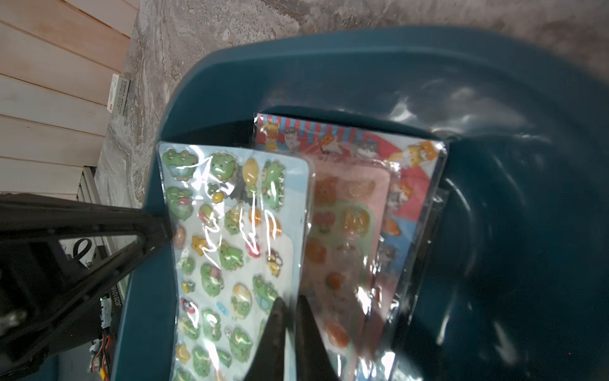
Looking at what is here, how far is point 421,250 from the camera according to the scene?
95mm

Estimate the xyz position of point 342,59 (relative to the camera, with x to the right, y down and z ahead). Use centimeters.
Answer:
(1.6, -4.0, 7.2)

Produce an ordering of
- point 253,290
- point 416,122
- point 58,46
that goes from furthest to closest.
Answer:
point 58,46 → point 253,290 → point 416,122

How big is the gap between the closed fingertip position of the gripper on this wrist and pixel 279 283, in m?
0.01

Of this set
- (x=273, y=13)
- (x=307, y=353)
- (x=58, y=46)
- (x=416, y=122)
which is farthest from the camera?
(x=58, y=46)

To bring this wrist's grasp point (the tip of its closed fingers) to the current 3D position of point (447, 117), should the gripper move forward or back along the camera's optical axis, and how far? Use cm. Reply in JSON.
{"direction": "back", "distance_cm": 1.9}

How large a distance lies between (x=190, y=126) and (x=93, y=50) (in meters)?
0.43

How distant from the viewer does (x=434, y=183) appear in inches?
3.27

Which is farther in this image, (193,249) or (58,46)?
(58,46)

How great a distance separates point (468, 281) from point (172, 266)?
0.16 m

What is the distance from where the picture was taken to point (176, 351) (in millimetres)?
146

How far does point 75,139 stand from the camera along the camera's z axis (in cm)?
43.4

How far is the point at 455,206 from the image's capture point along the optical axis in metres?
0.09

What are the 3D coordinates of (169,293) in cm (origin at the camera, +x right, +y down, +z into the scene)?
(-8.3, 6.6, 14.4)

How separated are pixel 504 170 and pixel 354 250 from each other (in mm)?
61

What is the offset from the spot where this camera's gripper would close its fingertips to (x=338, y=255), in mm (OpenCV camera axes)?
(20, -21, 4)

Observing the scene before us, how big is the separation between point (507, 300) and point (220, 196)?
0.13 m

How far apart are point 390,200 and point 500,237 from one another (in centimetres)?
4.2

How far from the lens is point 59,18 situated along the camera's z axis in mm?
335

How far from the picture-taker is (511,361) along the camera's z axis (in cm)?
8.1

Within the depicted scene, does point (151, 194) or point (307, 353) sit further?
point (151, 194)

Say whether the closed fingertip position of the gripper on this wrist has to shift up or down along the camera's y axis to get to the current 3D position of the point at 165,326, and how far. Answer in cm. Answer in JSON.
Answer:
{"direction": "down", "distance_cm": 3.9}

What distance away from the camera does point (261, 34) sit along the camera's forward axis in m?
0.17

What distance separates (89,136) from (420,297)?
613 mm

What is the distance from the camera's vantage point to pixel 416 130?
0.09m

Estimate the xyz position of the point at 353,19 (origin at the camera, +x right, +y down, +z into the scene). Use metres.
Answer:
(0.035, -0.093, 0.125)
